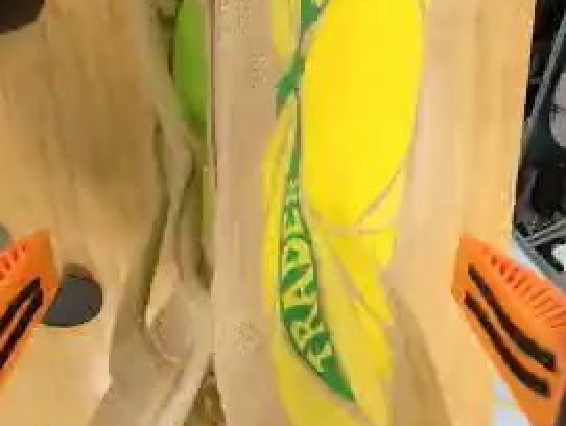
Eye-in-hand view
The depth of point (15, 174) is 46 cm.
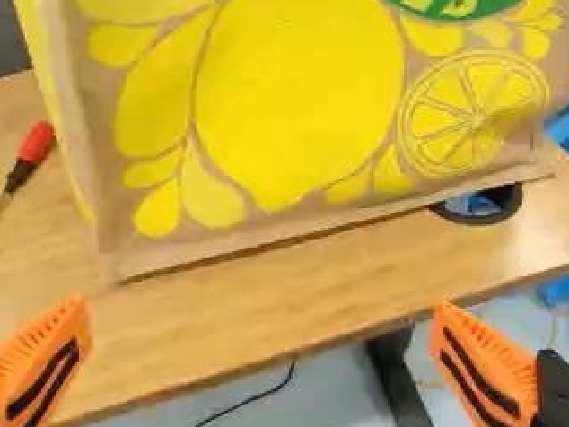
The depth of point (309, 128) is 36 cm.
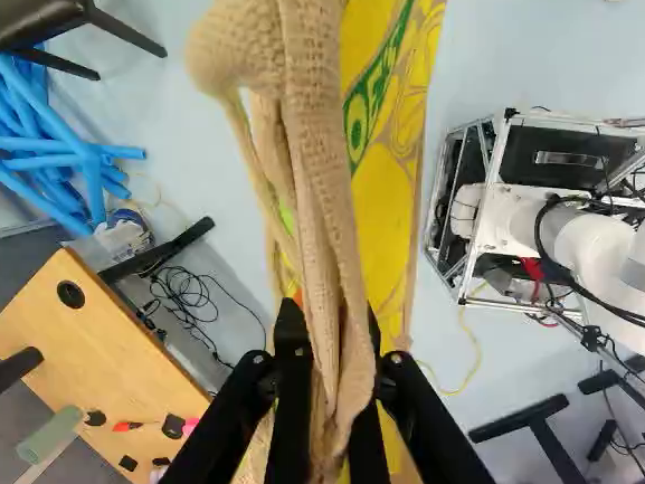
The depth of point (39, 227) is 132 cm.
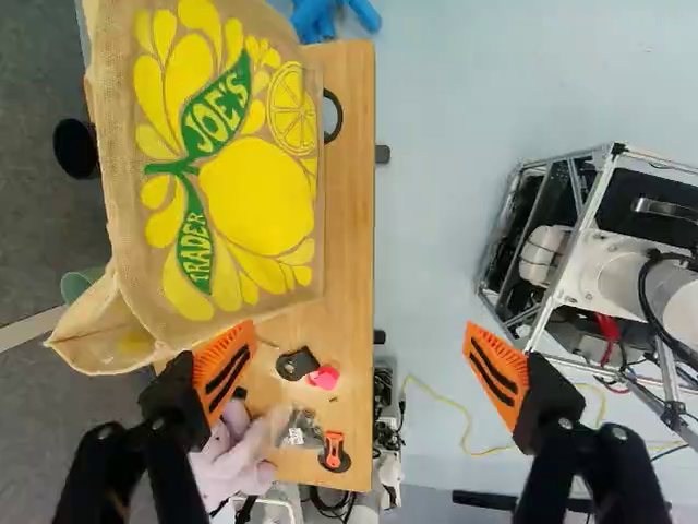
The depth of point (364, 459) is 70 cm.
